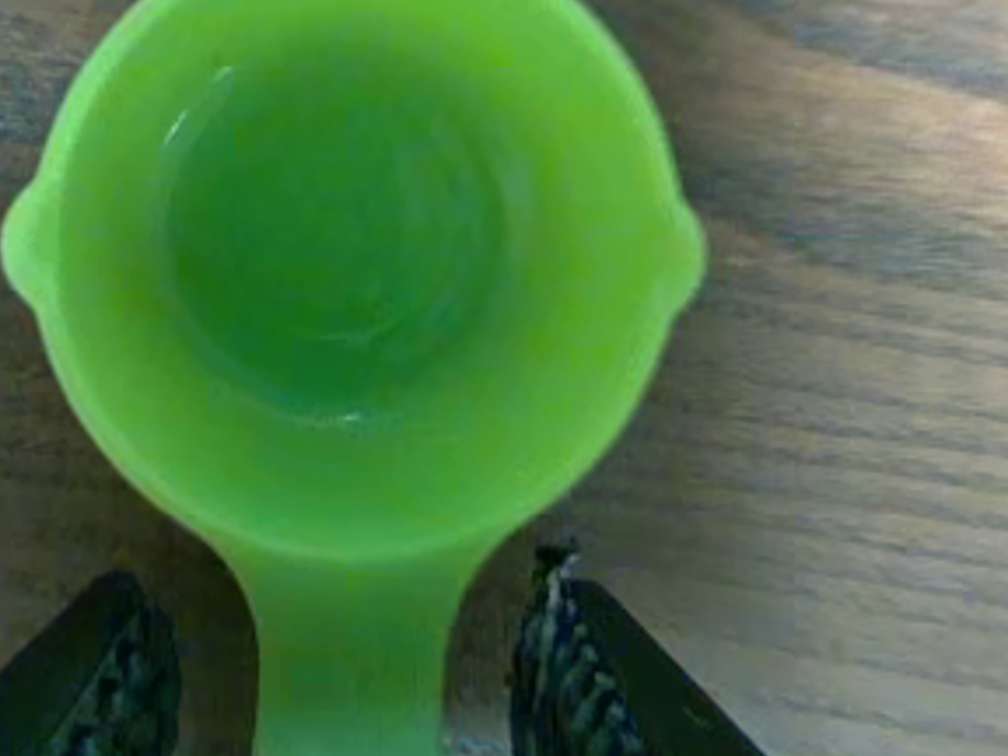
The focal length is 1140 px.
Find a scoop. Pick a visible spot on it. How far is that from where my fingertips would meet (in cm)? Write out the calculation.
Where the fingertips would meet: pixel (344, 652), depth ≈ 9.5 cm
Scoop: pixel (358, 236), depth ≈ 9.4 cm
Ahead = object depth − fingertip depth = 9.4 − 9.5 = -0.1 cm
Right of the fingertips ≈ 0.1 cm
Down from the fingertips ≈ -3.5 cm
Straight-line distance = √(ahead² + right² + down²) = √((-0.1)² + 0.1² + (-3.5)²) = 3.5 cm
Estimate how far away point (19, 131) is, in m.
0.101
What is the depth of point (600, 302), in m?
0.084
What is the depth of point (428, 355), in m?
0.093
